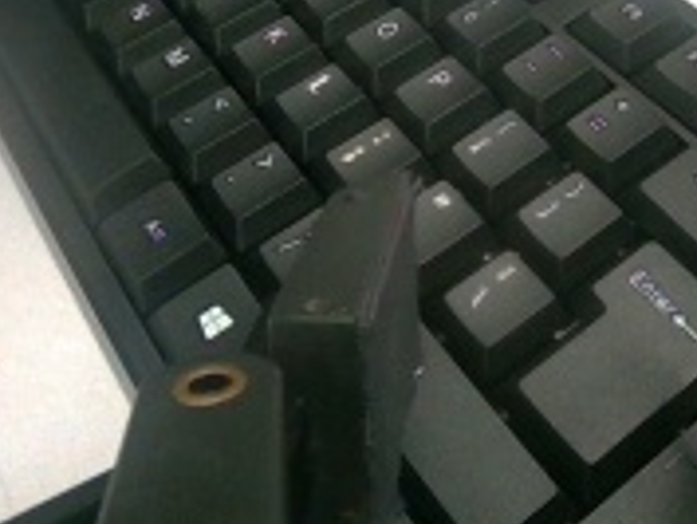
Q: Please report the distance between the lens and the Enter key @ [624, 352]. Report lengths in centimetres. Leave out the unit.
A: 12.6
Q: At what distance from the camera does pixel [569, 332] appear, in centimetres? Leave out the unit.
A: 13.3
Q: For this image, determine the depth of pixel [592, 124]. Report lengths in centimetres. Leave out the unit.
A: 14.8
